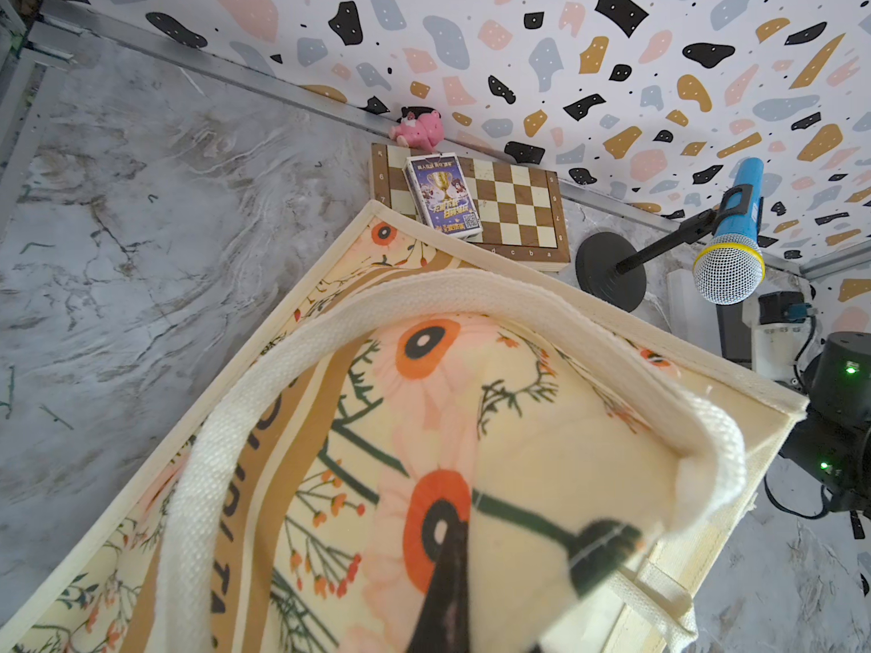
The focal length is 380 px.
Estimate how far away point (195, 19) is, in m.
0.372
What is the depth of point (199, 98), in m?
0.378
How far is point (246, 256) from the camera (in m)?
0.365
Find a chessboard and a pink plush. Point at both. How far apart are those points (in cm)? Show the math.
Chessboard: pixel (515, 192), depth ≈ 46.9 cm
Pink plush: pixel (420, 132), depth ≈ 44.5 cm
Difference in the image plane ≈ 12.6 cm
Depth difference = 46.9 − 44.5 = 2.4 cm
Straight-line distance = √(difference in the image plane² + depth difference²) = √(12.6² + 2.4²) = 12.8 cm
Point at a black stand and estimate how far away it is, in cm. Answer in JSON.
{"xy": [610, 280], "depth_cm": 52.0}
